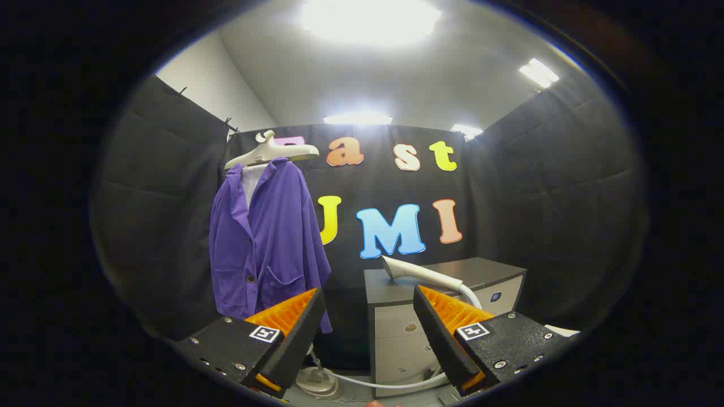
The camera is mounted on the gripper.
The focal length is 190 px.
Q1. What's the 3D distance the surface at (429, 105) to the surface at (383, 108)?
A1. Somewhere around 740 mm.

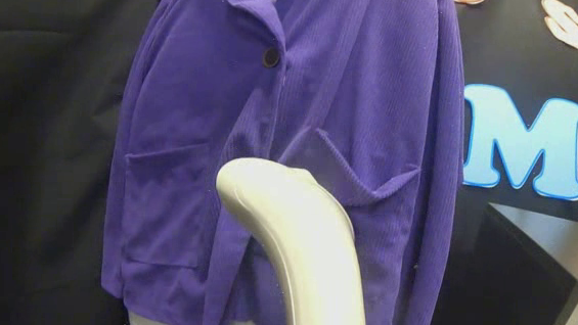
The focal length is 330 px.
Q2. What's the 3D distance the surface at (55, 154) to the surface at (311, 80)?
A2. Somewhere around 673 mm.

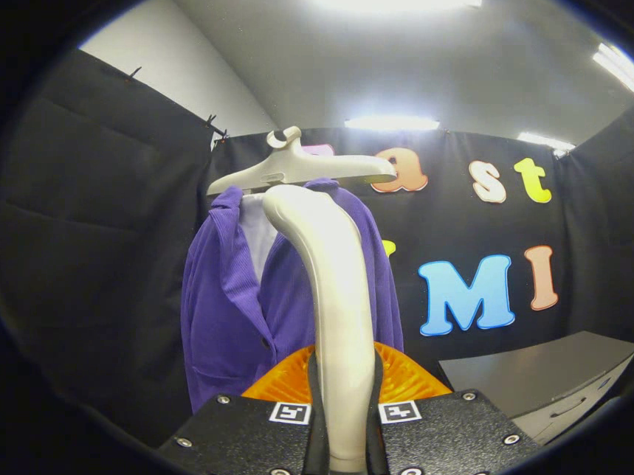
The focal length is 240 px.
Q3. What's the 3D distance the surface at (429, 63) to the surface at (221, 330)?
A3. Somewhere around 2580 mm.

